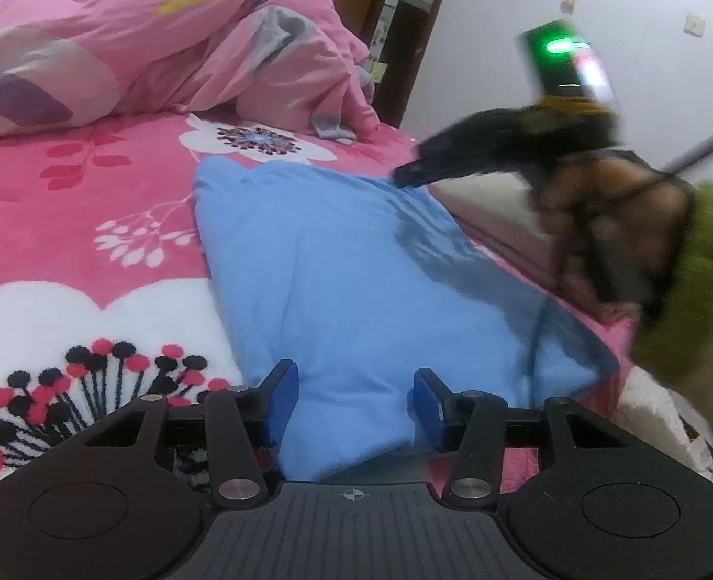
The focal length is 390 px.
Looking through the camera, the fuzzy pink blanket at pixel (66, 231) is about 202mm away.
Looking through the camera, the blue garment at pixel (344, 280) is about 212mm away.
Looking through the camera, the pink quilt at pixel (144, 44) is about 381mm away.
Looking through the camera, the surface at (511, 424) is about 88mm away.
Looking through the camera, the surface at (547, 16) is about 1289mm away.
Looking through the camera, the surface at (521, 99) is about 1507mm away.
